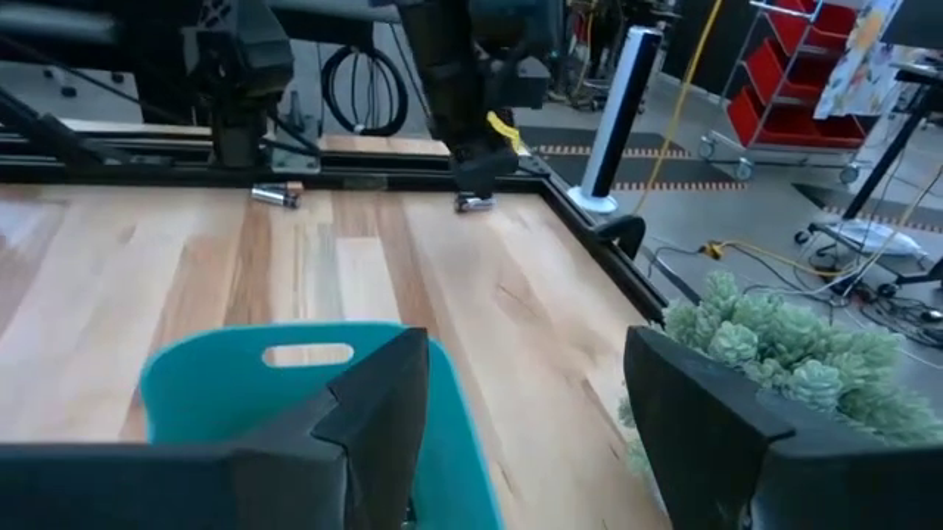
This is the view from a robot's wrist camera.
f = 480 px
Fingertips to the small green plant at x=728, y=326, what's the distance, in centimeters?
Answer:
16
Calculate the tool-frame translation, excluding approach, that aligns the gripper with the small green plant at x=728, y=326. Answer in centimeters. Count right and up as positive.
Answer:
(11, -5)
